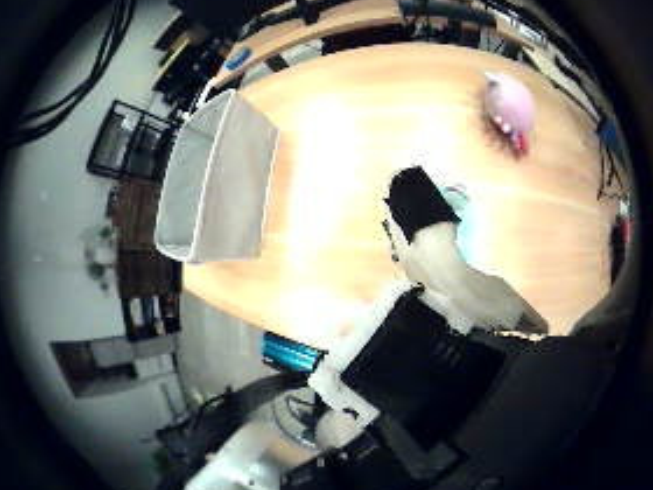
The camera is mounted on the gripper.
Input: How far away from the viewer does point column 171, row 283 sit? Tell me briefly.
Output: Close to 175.2 cm.
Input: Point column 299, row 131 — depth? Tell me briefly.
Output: Looks like 35.7 cm.
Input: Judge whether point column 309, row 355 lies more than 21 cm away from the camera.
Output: Yes
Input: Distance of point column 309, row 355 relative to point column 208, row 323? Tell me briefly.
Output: 183.6 cm
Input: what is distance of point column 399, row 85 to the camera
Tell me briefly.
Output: The depth is 27.1 cm.
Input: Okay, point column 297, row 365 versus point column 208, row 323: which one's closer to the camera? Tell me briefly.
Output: The closer one is point column 297, row 365.
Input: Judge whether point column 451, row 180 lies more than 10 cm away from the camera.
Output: Yes
